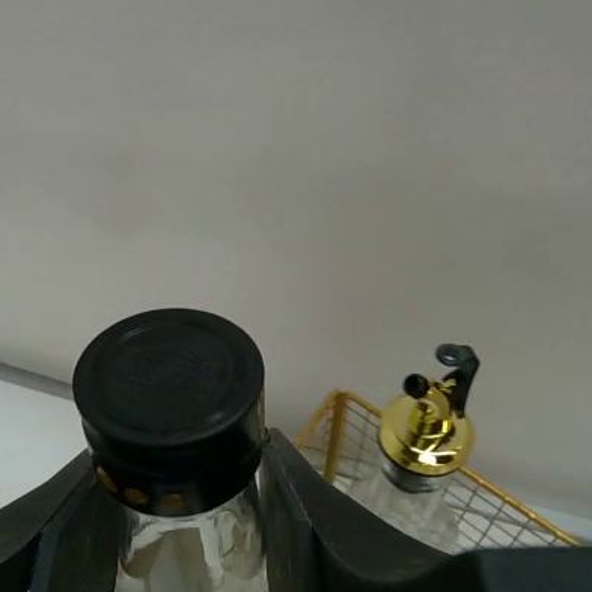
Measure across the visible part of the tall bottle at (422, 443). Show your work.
Actual size ≈ 3.3 cm
Edges: (378, 437), (469, 451)
Size in the image = √((469 − 378)² + (451 − 437)²) = 92 px
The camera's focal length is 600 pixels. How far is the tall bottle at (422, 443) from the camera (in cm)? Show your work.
Distance from the camera = focal length × actual size / size in the image = 600 × 3.3 / 92 = 21.5 cm
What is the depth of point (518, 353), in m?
0.435
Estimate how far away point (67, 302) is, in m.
0.573
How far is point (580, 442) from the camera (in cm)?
47.7
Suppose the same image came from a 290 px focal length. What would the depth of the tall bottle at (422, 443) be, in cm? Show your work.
Distance from the camera = focal length × actual size / size in the image = 290 × 3.3 / 92 = 10.4 cm
